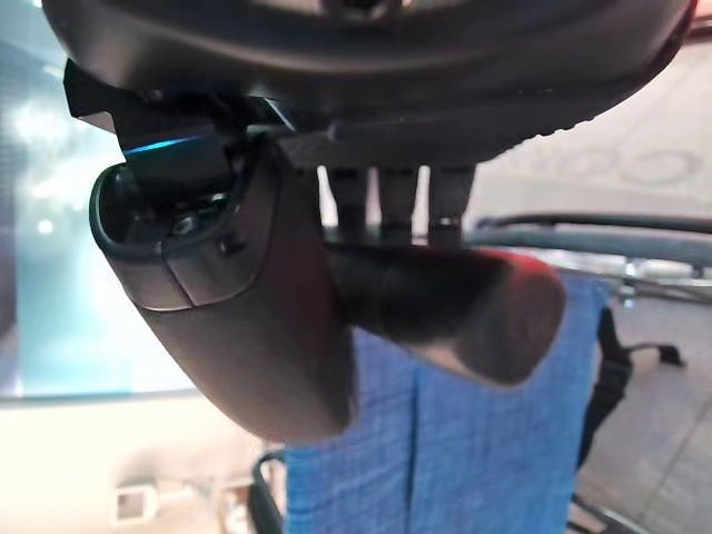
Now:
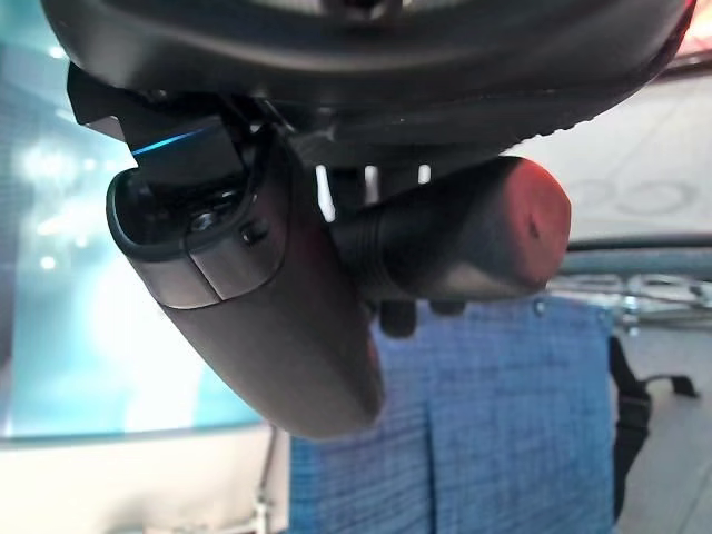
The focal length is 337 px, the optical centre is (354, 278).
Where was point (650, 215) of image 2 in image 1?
[652, 185]
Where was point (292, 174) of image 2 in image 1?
on the gripper
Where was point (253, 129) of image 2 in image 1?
on the gripper
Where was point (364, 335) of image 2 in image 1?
on the gripper
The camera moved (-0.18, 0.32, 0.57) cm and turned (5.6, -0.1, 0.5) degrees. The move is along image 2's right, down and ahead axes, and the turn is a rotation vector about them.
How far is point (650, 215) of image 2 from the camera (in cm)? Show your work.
Same point in image 1: (652, 185)
Lens distortion: small
Corrected for the turn = (652, 185) rotated by (-5.6, 0.1, -0.5) degrees = (646, 217)
Parallax in x = 646 - 650 = -4 px, too small to triangulate
Depth by eye ≈ 63.8 cm
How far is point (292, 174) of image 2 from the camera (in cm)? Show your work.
Same point in image 1: it moves with the camera, so can't triangulate
Depth by eye ≈ 6.1 cm
